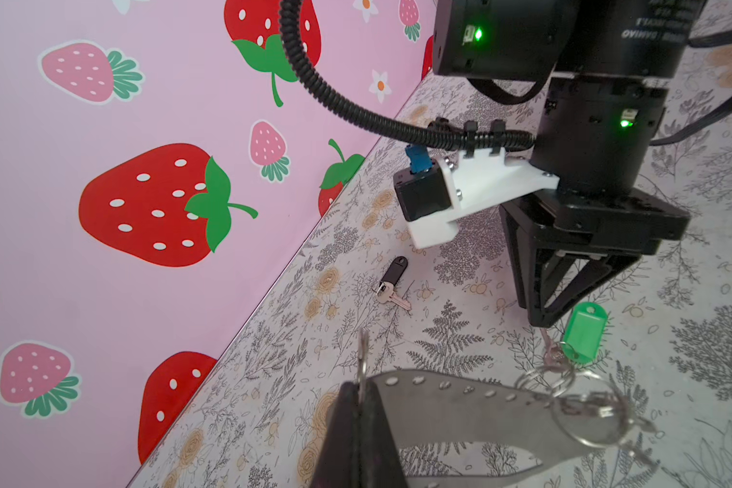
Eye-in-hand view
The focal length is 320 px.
Query: How far away from the viewer does the green-tagged key at (584, 332) sit? Roughly is fine.
Result: Approximately 25 centimetres.
Query: Length of the green-tagged key at (584, 332)? Roughly is fine.
Result: Approximately 5 centimetres.
